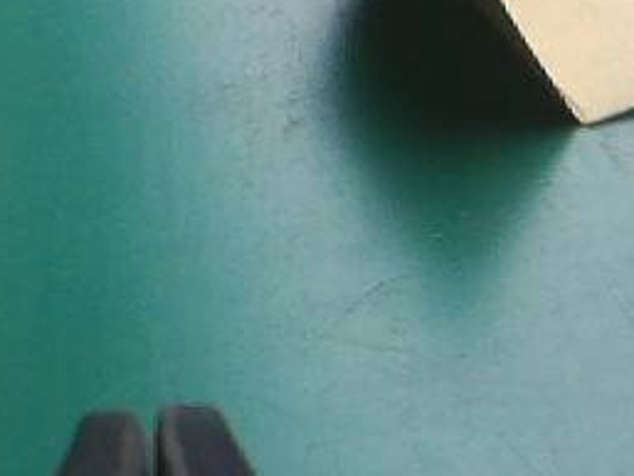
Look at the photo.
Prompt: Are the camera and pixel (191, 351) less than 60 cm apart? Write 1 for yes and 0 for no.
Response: 1

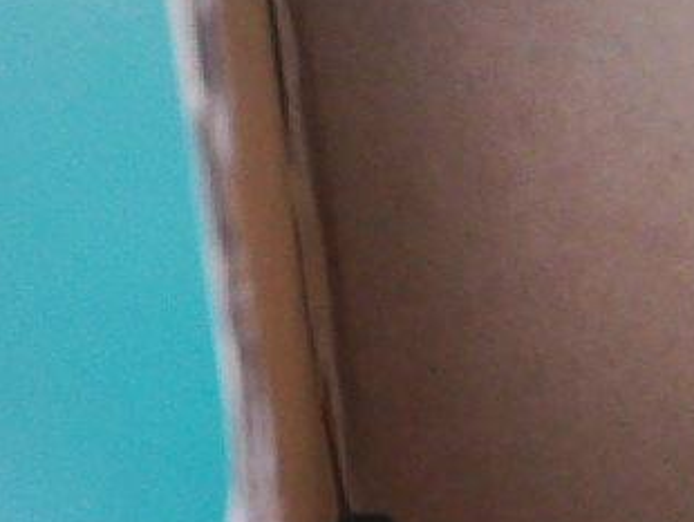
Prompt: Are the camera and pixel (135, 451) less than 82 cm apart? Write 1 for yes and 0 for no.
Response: 1

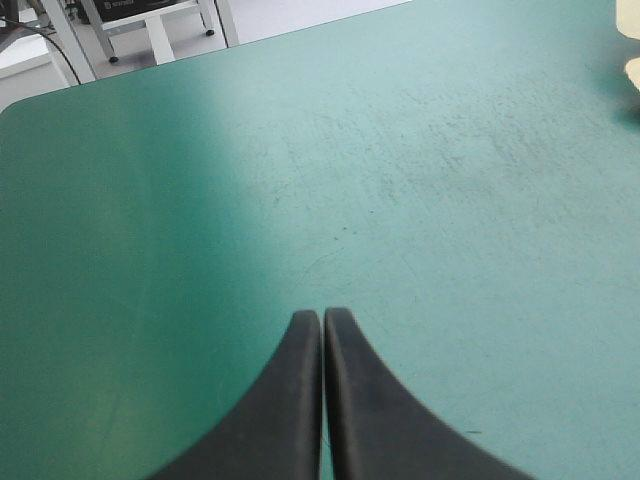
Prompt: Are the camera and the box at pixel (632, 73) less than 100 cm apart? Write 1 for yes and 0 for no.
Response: 1

